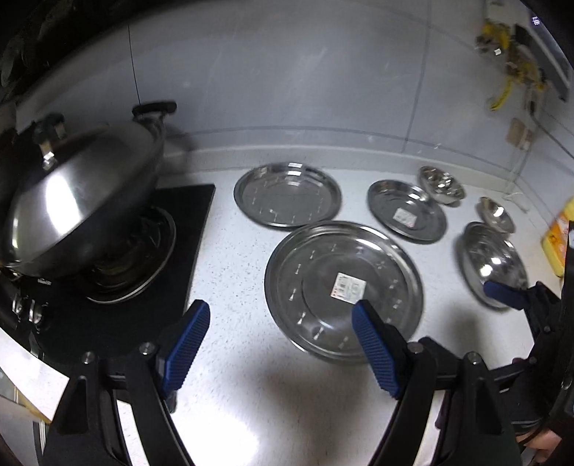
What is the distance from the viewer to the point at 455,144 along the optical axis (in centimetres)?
43.1

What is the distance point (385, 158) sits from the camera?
463mm

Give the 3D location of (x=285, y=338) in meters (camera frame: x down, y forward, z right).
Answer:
(0.116, 0.230, -0.001)

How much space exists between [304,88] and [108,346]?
520 millimetres

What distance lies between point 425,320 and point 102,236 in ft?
1.339

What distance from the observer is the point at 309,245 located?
31.3cm

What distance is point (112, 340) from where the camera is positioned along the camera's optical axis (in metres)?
0.197

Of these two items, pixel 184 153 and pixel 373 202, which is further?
pixel 184 153

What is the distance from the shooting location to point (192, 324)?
87 mm

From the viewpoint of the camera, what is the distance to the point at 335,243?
31.8 centimetres

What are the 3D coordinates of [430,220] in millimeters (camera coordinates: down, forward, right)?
(-27, 376, 278)

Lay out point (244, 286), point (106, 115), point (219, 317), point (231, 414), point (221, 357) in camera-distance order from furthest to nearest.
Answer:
point (106, 115) → point (244, 286) → point (219, 317) → point (221, 357) → point (231, 414)

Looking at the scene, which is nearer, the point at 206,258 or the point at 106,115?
the point at 206,258

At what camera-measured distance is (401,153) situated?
463 mm

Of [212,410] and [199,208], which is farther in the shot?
[199,208]

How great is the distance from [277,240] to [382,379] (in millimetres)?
270

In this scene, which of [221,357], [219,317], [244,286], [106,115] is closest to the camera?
[221,357]

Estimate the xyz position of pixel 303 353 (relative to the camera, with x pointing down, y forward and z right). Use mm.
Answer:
(129, 218, 18)

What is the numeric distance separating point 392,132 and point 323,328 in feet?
1.404

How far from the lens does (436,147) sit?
0.444 meters

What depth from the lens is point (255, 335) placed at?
0.756 feet

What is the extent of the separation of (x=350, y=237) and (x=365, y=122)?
0.874ft

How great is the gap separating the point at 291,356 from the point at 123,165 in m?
0.282
